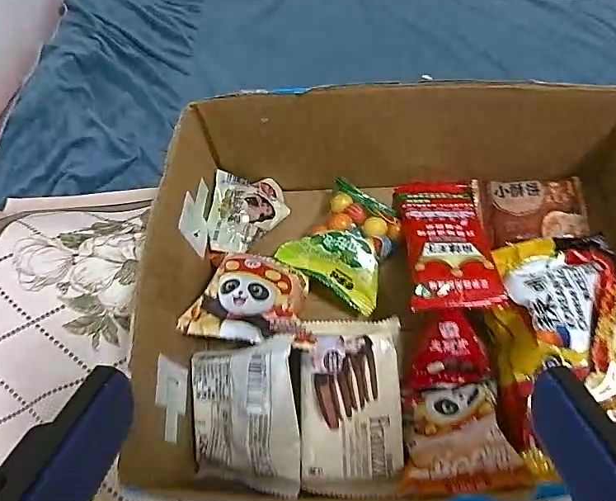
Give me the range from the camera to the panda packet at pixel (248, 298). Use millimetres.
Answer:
It's 308 mm away.
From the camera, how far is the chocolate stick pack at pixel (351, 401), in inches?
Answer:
Estimated at 11.7 in.
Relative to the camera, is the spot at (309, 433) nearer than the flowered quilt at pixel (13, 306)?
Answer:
yes
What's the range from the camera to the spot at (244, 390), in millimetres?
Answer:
The camera is 287 mm from the spot at (244, 390).
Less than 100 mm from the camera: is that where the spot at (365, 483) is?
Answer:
no
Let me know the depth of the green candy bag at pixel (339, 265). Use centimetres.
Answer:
It's about 34.0 cm away.
